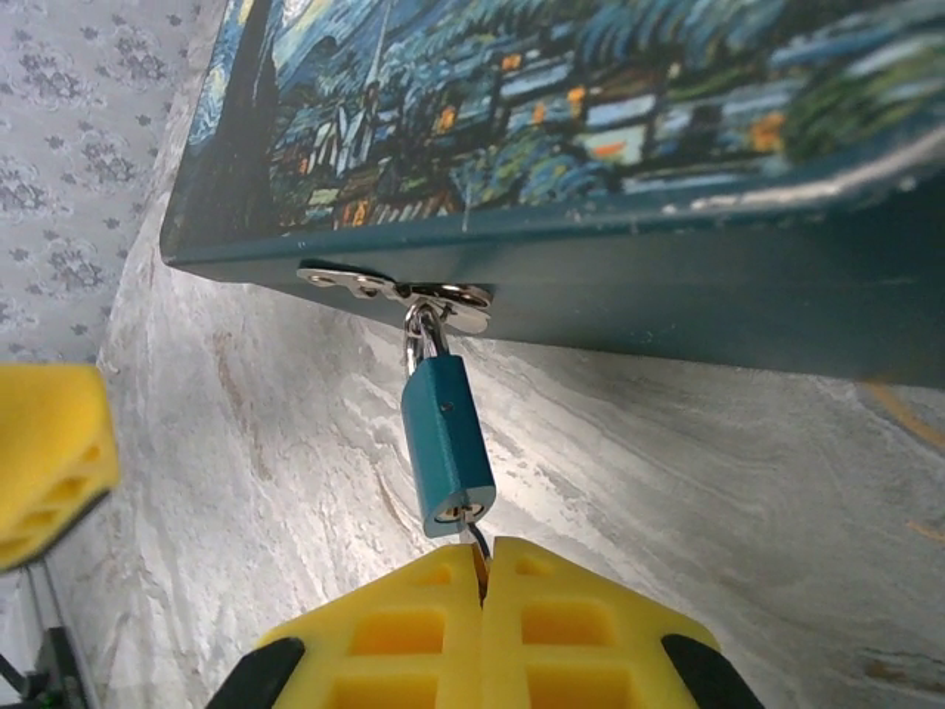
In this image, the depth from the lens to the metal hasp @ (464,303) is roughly 10 cm.
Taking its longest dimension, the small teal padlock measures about 4 cm.
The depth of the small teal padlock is 9 cm.
